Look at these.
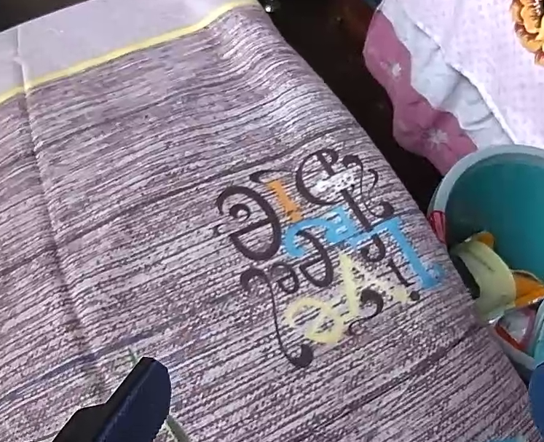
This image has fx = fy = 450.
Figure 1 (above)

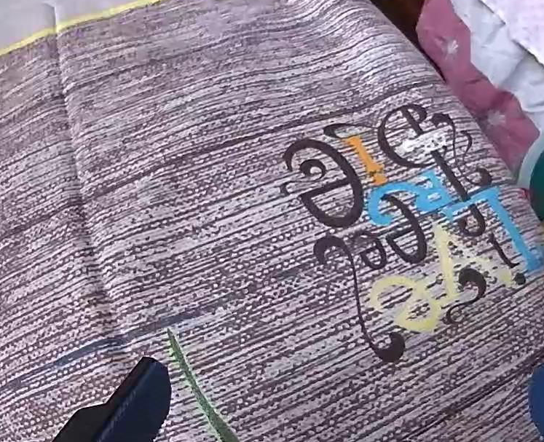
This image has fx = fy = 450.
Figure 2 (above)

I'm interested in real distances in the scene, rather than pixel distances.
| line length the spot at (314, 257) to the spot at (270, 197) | 3.7 cm |
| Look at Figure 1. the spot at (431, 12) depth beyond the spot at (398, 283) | 31.6 cm |
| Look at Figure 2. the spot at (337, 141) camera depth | 23.2 cm |
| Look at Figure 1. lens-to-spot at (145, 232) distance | 26.2 cm |
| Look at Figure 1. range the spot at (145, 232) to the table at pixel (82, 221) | 4.4 cm |
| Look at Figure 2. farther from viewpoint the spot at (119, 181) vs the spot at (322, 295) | the spot at (119, 181) |
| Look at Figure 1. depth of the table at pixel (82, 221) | 26.6 cm |
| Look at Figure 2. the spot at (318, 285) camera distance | 19.0 cm |
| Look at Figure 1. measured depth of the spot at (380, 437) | 20.0 cm |
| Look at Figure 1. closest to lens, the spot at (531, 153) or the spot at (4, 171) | the spot at (4, 171) |
